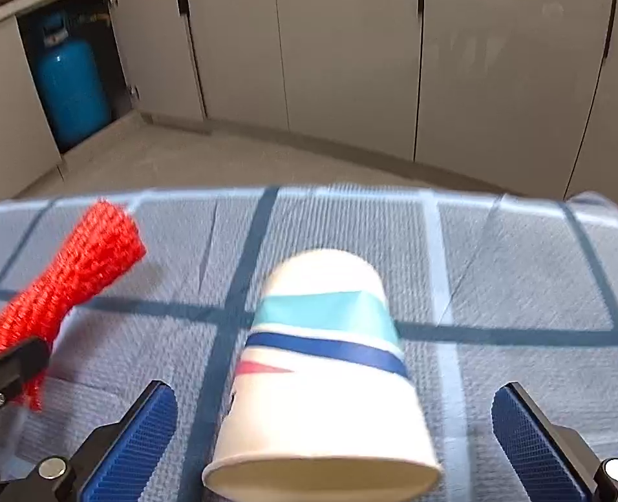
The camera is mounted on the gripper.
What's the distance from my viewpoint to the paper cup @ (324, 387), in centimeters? Around 10.4 cm.
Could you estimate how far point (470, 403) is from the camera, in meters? The camera is 0.151 m from point (470, 403).
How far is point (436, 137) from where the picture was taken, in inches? Somewhere near 38.6 in.
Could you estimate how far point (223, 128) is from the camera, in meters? Somewhere near 1.423 m.
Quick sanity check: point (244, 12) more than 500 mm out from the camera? Yes.
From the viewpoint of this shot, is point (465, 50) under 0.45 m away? No.
